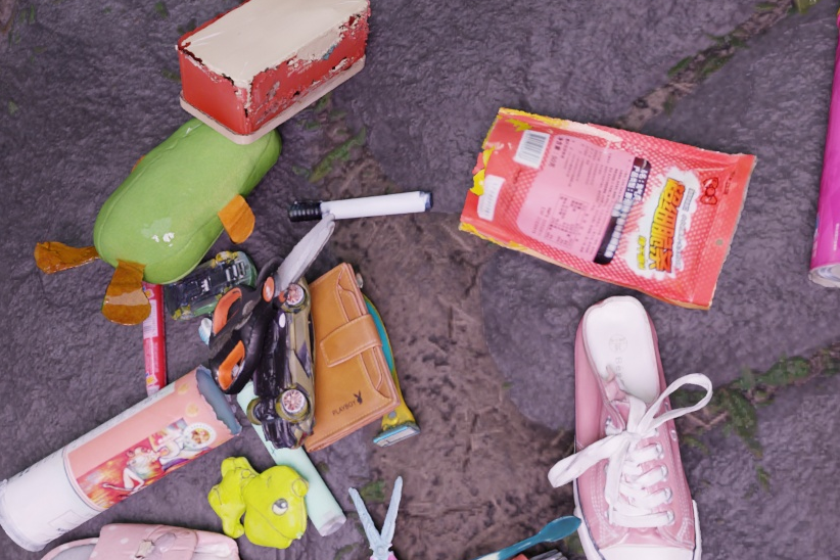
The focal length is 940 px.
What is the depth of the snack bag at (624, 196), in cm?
74.5
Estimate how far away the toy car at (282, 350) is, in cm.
76.3
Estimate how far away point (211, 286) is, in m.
0.824
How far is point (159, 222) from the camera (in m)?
0.778
